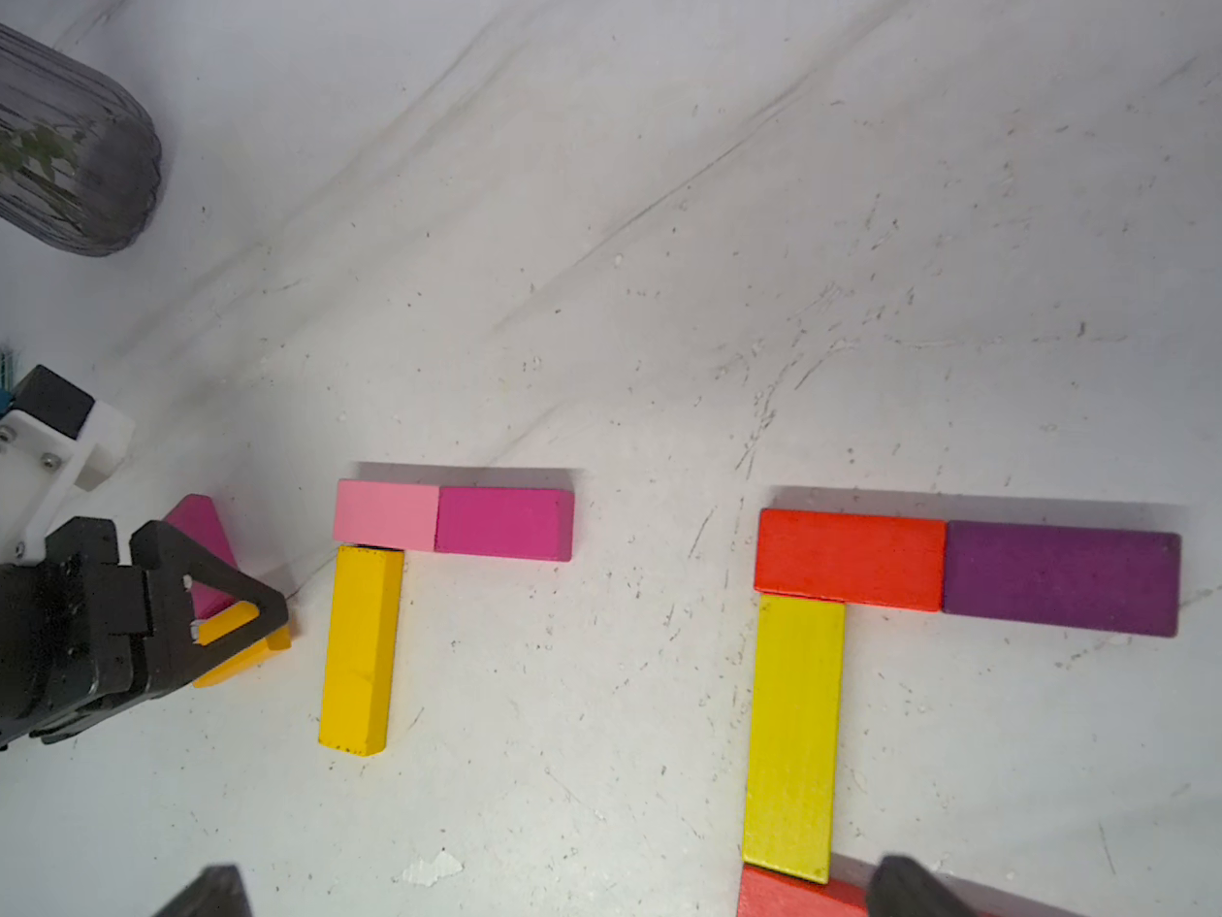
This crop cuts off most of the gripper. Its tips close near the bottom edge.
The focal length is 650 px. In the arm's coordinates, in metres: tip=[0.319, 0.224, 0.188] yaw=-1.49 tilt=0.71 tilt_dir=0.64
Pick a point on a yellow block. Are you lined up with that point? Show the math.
Yellow block: at (793, 739)
Going straight down, the gripper lands at: (742, 724)
Gap right in the picture ~ 0.020 m
Gap up in the picture ~ -0.002 m
Picture right, in the arm's axes = (cos(yaw), sin(yaw)) = (cos(-1.49), sin(-1.49)) = (0.081, -0.997)
Picture up, in the arm's axes = (-sin(yaw), cos(yaw)) = (0.997, 0.081)
Move = gap right * picture right + gap up * picture up = 0.020 * (0.081, -0.997) + (-0.002) * (0.997, 0.081) = (0.000, -0.020) m
New position = tip + move = (0.319, 0.224) + (0.000, -0.020) = (0.319, 0.204) m
Distance to move = sqrt(0.000**2 + (-0.020)**2) = 0.02000 m
Lined up (within 0.02 m)? 0.02000 >= 0.02, so no
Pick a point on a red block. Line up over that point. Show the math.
Red block: at (852, 560)
Going straight down, the gripper lands at: (742, 724)
Gap right in the picture ~ 0.041 m
Gap up in the picture ~ 0.056 m
Picture right, in the arm's axes = (cos(yaw), sin(yaw)) = (cos(-1.49), sin(-1.49)) = (0.081, -0.997)
Picture up, in the arm's axes = (-sin(yaw), cos(yaw)) = (0.997, 0.081)
Move = gap right * picture right + gap up * picture up = 0.041 * (0.081, -0.997) + 0.056 * (0.997, 0.081) = (0.059, -0.036) m
New position = tip + move = (0.319, 0.224) + (0.059, -0.036) = (0.378, 0.188) m
Distance to move = sqrt(0.059**2 + (-0.036)**2) = 0.069 m
Lined up before moving (within 0.02 m)? 0.069 >= 0.02, so no
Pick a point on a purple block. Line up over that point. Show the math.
Purple block: at (1060, 579)
Going straight down, the gripper lands at: (742, 724)
Gap right in the picture ~ 0.099 m
Gap up in the picture ~ 0.049 m
Picture right, in the arm's axes = (cos(yaw), sin(yaw)) = (cos(-1.49), sin(-1.49)) = (0.081, -0.997)
Picture up, in the arm's axes = (-sin(yaw), cos(yaw)) = (0.997, 0.081)
Move = gap right * picture right + gap up * picture up = 0.099 * (0.081, -0.997) + 0.049 * (0.997, 0.081) = (0.057, -0.095) m
New position = tip + move = (0.319, 0.224) + (0.057, -0.095) = (0.376, 0.129) m
Distance to move = sqrt(0.057**2 + (-0.095)**2) = 0.111 m
Lined up before moving (within 0.02 m)? 0.111 >= 0.02, so no
